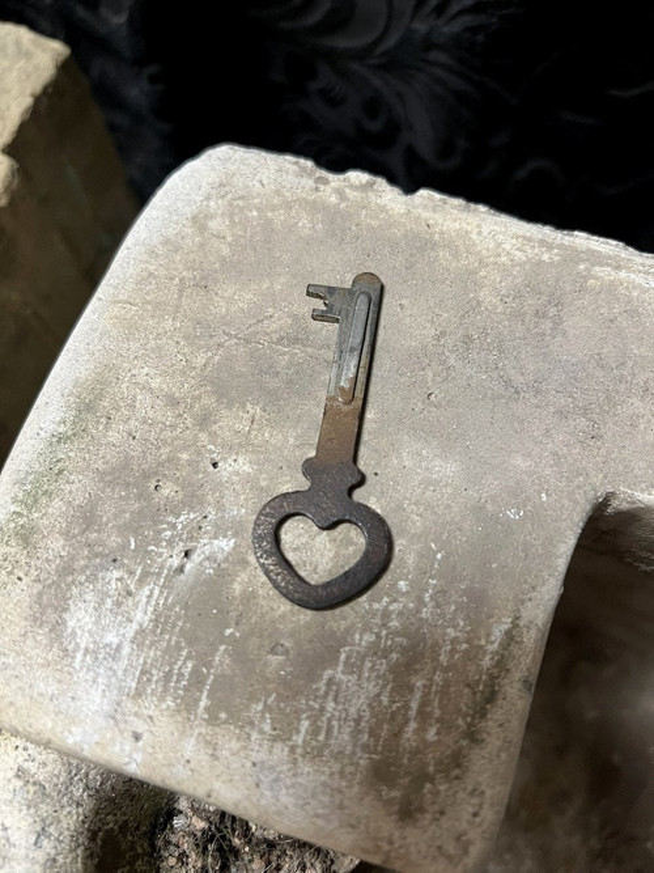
camera-to-point at (x=175, y=501) distance: 8.4 inches
sensor-to-rusty metal key near (x=334, y=458) distance: 8.5 inches
distance between the point at (x=103, y=483) and the rusty metal key near (x=334, y=458): 1.8 inches
camera depth of the point at (x=103, y=483): 8.5 inches
